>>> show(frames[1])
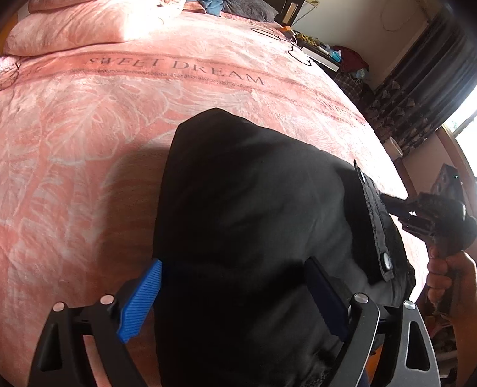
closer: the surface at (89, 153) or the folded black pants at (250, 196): folded black pants at (250, 196)
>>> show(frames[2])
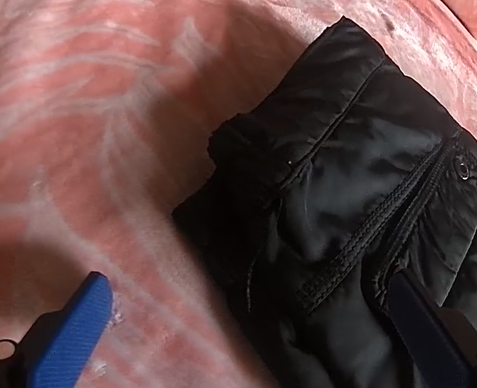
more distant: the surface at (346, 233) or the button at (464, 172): button at (464, 172)
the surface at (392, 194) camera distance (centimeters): 15.3
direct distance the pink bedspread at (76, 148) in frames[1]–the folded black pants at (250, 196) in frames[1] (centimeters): 22.0
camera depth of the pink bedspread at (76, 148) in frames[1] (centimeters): 17.0
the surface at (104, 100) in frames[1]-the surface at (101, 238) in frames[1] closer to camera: surface at (101, 238) in frames[1]
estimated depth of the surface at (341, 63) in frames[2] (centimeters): 17.2
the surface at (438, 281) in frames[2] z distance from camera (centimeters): 14.1
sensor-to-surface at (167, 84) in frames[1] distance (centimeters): 27.8
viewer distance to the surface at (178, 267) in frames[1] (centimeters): 10.8
